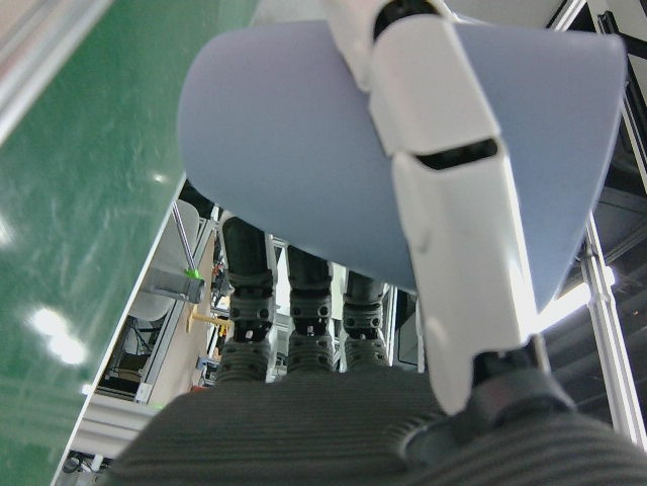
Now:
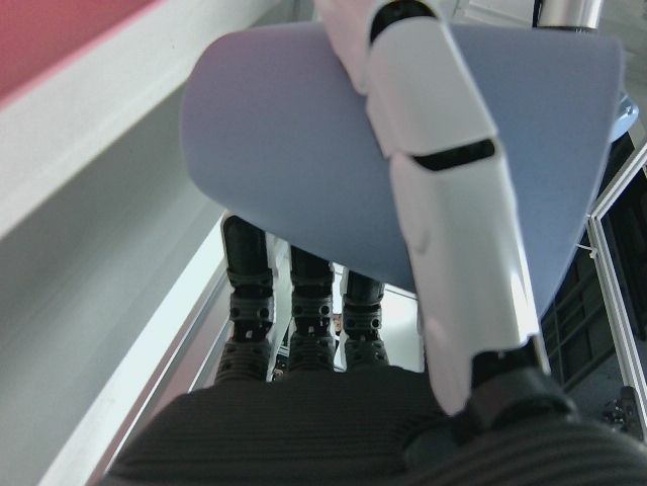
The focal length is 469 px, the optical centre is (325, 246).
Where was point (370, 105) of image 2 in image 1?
moved
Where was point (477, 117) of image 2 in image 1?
moved
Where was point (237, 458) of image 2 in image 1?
on the gripper
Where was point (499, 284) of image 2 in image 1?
moved
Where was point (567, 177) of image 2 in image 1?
moved
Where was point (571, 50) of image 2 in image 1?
moved
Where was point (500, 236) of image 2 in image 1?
moved
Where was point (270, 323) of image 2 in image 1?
moved
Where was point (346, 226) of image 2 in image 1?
moved
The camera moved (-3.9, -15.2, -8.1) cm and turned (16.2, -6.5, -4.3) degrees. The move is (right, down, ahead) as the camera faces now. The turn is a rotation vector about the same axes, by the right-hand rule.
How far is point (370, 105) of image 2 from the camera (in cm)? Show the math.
In image 1: it moved, so can't triangulate
Depth by eye ≈ 8.9 cm
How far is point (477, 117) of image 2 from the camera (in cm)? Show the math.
In image 1: it moved, so can't triangulate
Depth by eye ≈ 7.5 cm
